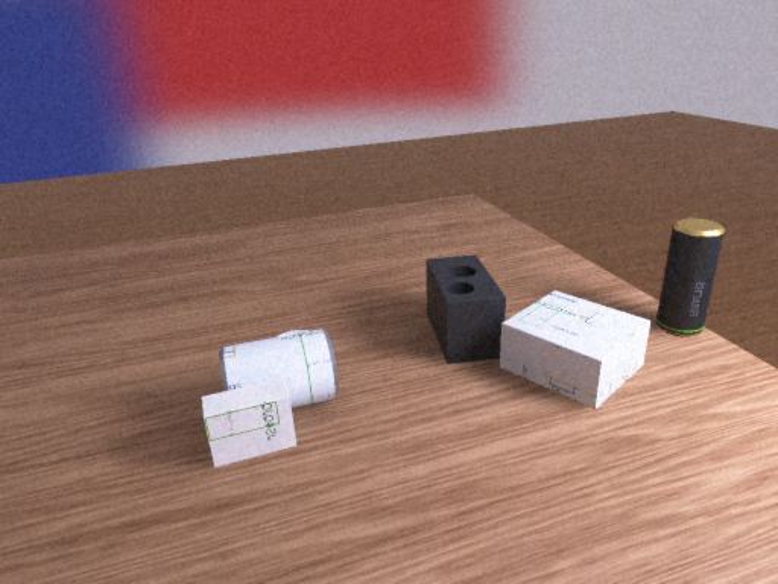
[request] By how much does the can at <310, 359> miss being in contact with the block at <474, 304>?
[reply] 0.133 m.
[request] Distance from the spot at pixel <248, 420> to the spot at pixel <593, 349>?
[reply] 0.338 m.
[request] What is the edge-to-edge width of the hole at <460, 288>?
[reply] 0.032 m.
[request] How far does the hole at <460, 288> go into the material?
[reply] 0.011 m.
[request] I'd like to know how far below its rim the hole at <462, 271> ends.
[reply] 0.010 m.
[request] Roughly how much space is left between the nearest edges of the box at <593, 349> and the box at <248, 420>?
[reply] 0.241 m.
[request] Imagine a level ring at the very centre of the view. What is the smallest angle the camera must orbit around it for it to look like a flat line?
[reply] 26 degrees.
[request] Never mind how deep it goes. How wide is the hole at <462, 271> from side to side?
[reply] 0.033 m.
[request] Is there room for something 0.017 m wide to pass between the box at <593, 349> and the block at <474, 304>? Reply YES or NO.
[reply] NO.
